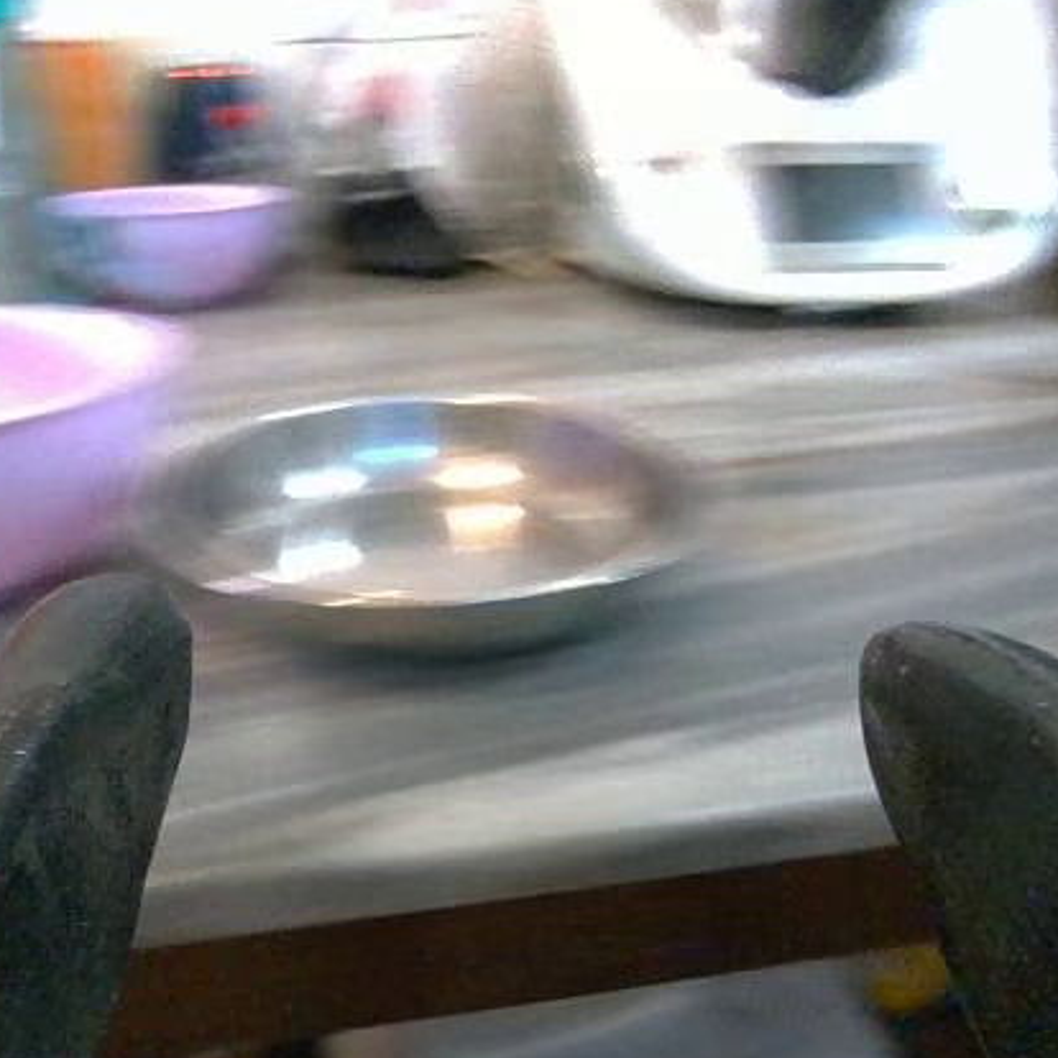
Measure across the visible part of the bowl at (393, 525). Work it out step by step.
Physical size ≈ 15.0 cm
Opposite edges: (136, 525), (686, 525)
Size in the image = 686 - 136 = 550 px
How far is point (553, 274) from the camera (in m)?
0.76
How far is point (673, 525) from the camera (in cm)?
29.3
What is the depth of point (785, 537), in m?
0.33
